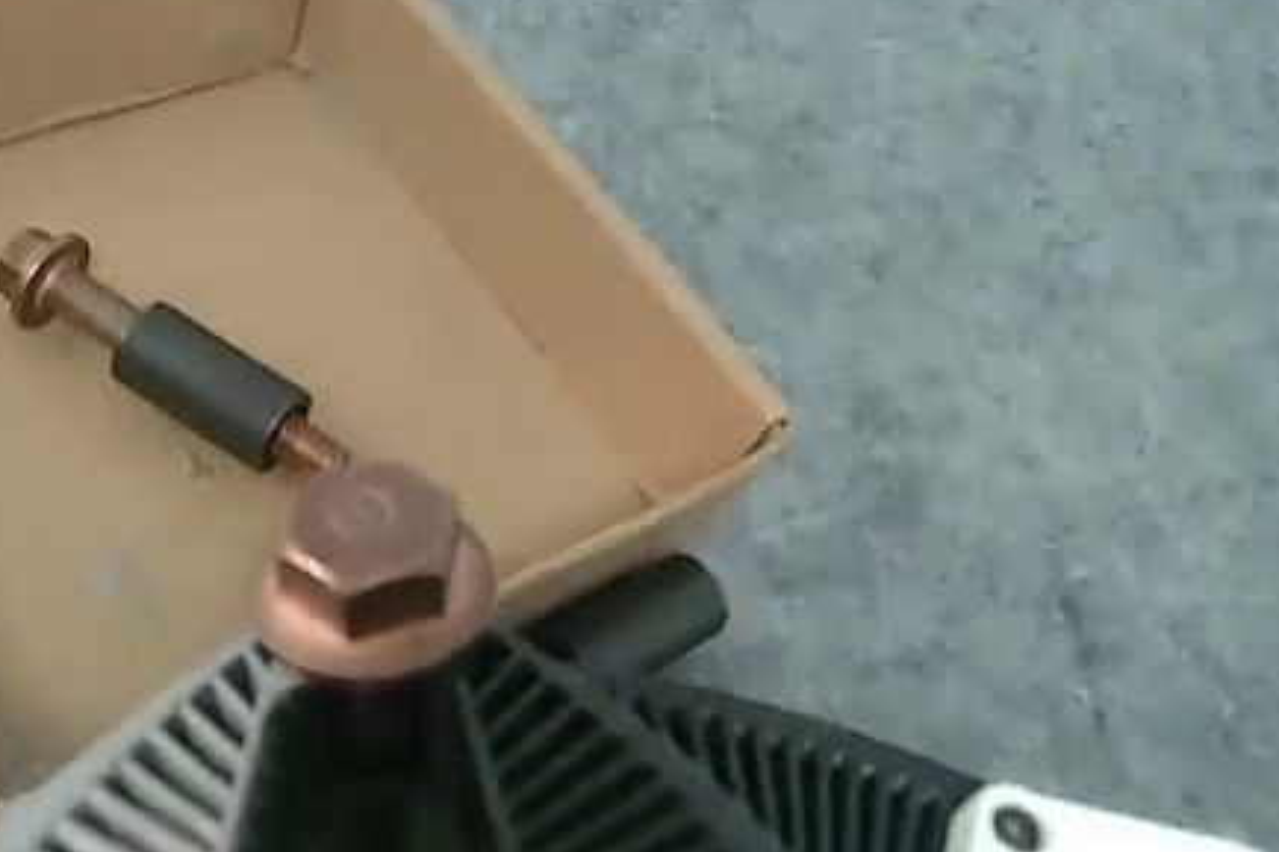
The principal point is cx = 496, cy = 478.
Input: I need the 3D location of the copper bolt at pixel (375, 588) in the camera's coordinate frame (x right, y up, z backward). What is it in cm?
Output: (-1.0, -0.8, -11.2)
